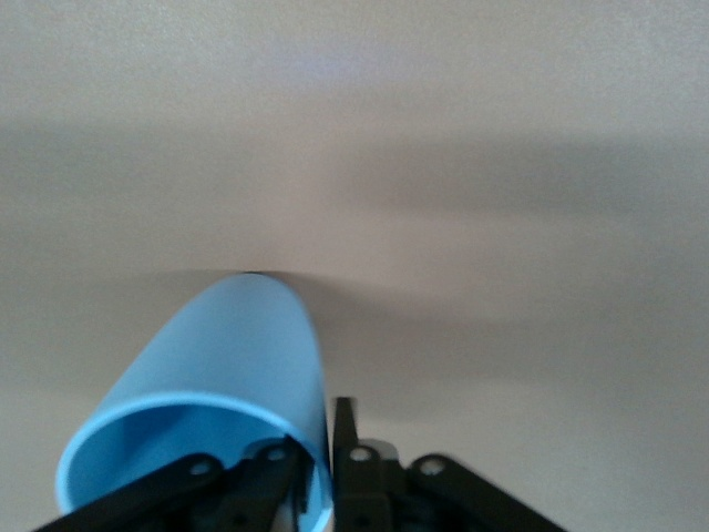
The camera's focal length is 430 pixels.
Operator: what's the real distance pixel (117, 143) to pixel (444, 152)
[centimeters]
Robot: 14.5
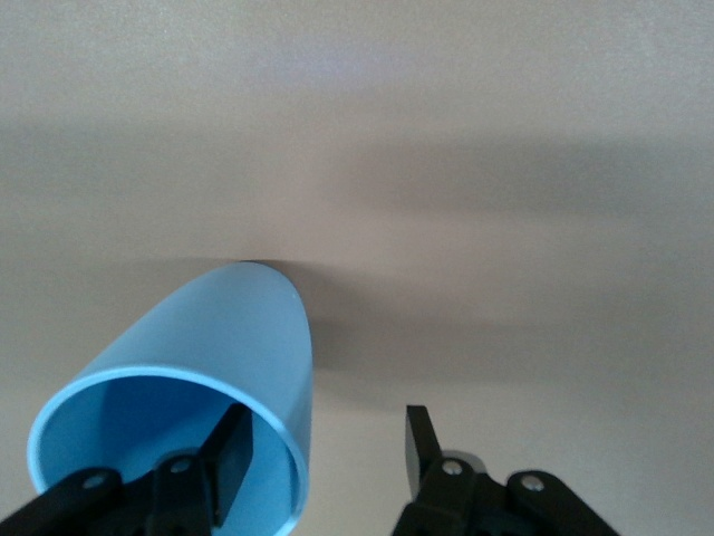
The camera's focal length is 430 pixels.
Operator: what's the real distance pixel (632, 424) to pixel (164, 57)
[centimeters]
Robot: 29.9
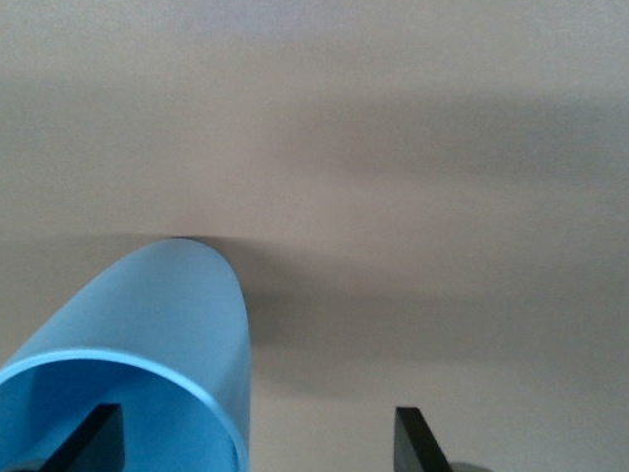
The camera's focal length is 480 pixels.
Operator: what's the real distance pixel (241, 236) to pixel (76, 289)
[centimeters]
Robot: 8.6
